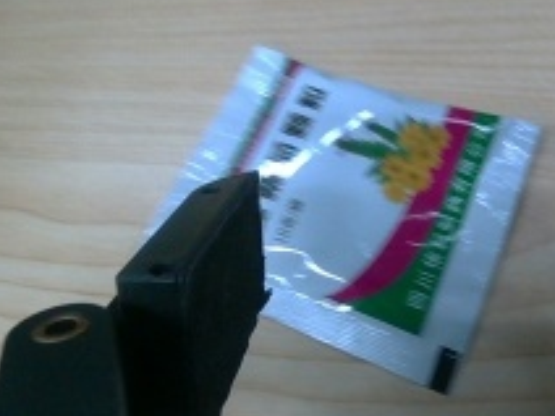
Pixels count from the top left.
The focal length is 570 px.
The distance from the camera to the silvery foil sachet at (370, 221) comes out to 14 cm.
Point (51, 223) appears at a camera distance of 17 cm.
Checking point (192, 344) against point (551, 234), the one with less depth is point (192, 344).
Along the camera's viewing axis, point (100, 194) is 17 cm out.
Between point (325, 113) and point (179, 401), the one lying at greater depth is point (325, 113).
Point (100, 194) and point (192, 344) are 11 cm apart.
